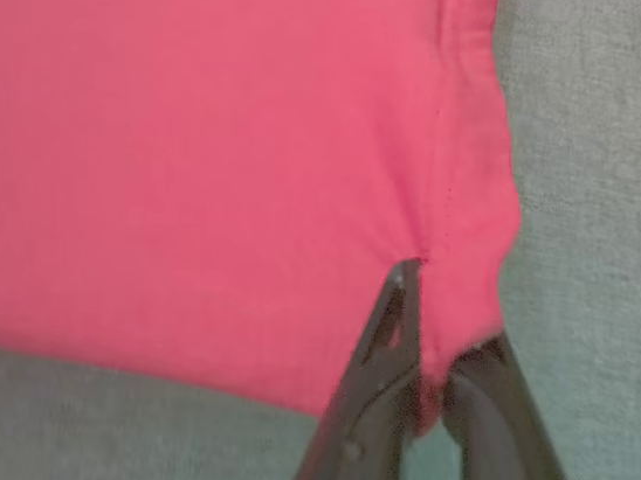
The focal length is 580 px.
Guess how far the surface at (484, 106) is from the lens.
~15.1 centimeters.

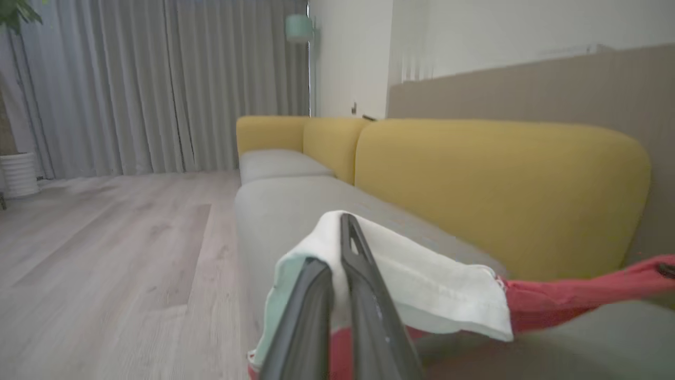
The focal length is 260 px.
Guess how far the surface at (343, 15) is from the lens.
~217.5 centimeters.

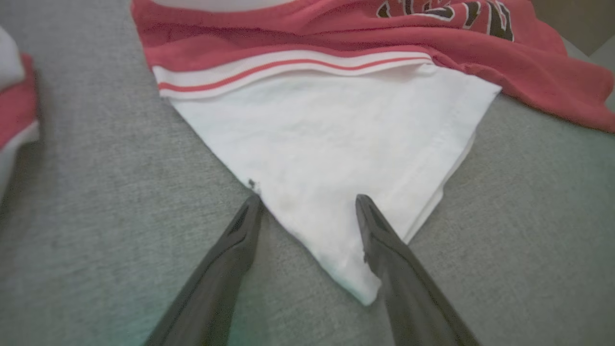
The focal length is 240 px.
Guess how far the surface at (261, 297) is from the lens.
~8.4 centimeters.

